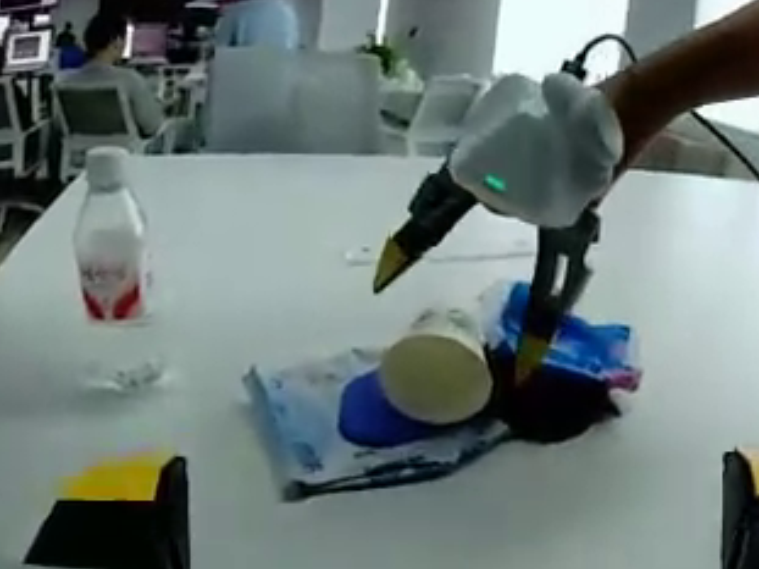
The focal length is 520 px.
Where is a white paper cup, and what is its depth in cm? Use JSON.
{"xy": [435, 379], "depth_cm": 33.2}
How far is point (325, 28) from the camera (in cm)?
511.3
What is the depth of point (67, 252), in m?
0.519
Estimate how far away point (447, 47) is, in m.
5.265
